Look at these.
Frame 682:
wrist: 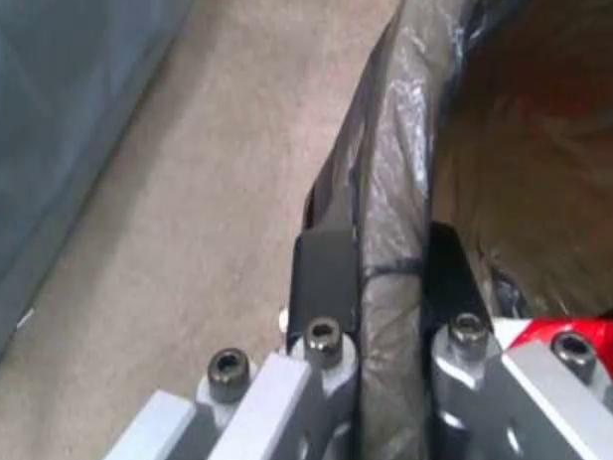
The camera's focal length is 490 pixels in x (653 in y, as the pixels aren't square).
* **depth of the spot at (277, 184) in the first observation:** 69.3 centimeters
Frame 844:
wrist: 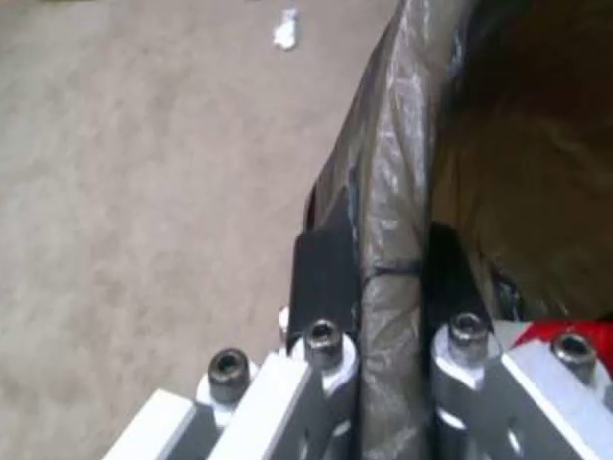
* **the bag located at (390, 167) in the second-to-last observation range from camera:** 11.3 centimeters
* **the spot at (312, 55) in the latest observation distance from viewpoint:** 99.3 centimeters
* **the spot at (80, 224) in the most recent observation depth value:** 77.1 centimeters
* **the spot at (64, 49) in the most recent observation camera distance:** 109.9 centimeters
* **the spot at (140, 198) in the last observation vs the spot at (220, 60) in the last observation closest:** the spot at (140, 198) in the last observation
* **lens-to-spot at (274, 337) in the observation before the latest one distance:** 58.6 centimeters
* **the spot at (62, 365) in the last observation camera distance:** 62.9 centimeters
